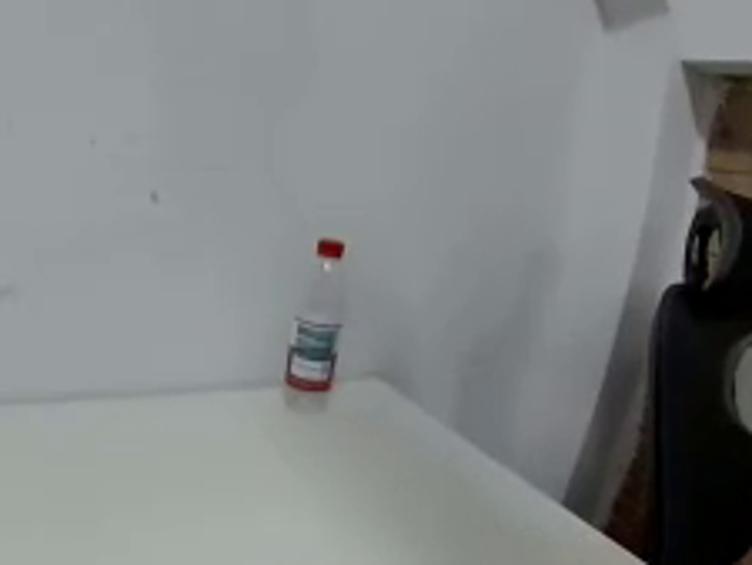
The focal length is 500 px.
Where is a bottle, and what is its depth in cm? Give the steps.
Location: (315, 346)
Edges: (307, 398), (328, 239)
Apparent size = √((328 - 307)² + (398 - 239)²) = 160 px
Actual size ≈ 20.8 cm
Depth = focal length × actual size / apparent size = 500 × 20.8 / 160 = 65.0 cm
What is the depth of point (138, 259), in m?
0.608
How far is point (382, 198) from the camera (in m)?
0.756
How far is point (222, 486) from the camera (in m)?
0.496
